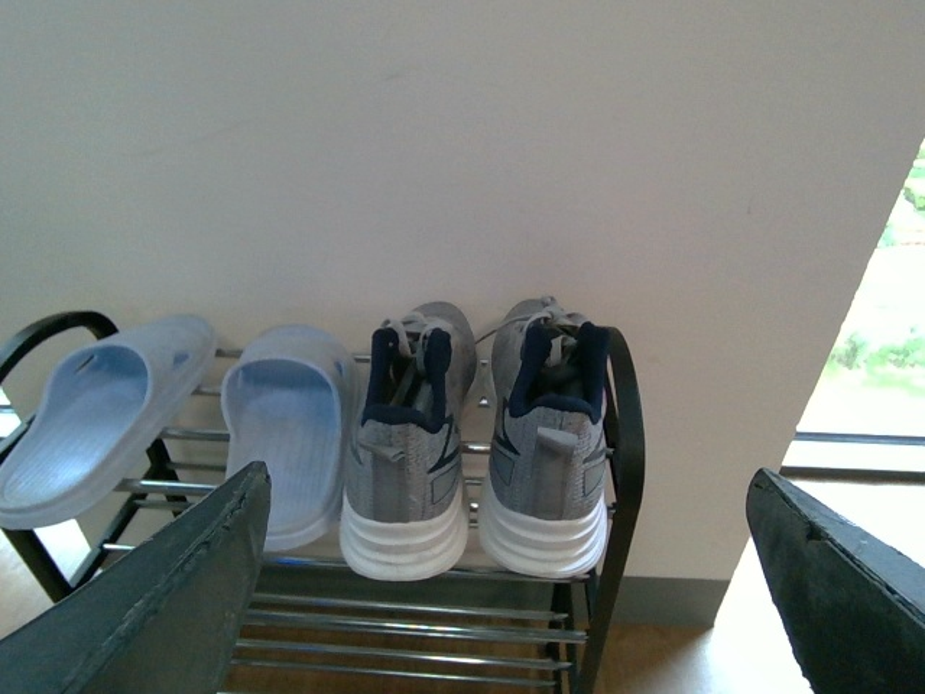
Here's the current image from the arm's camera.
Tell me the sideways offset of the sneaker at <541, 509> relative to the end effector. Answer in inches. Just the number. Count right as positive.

1.5

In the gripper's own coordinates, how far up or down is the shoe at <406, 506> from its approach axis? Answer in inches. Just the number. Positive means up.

-7.2

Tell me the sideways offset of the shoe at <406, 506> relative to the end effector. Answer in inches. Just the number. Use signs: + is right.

-1.7

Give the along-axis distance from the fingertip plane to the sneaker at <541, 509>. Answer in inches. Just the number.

6.7

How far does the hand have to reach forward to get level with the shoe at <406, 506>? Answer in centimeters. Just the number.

17.6

